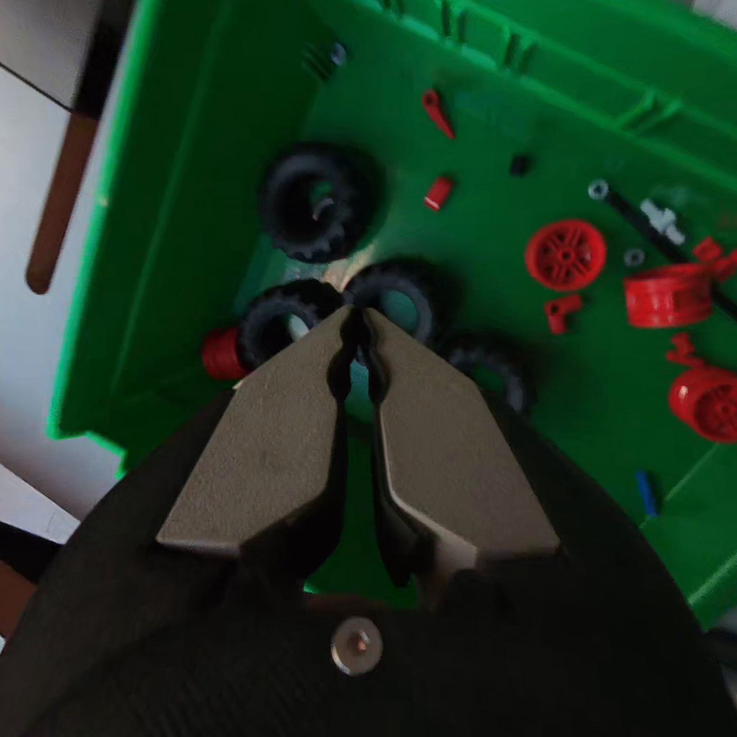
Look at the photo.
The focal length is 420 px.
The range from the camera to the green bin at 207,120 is 156 millimeters.
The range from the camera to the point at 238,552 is 64 millimeters.
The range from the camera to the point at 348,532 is 198 millimeters.
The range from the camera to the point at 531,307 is 215 millimeters.
